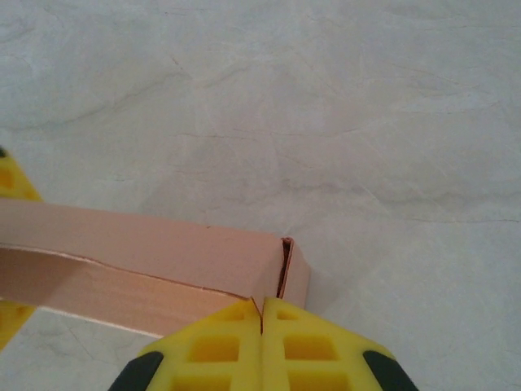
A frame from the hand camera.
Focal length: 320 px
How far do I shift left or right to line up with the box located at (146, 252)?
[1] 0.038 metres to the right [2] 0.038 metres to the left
[2]
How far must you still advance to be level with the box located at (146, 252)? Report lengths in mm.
19 millimetres
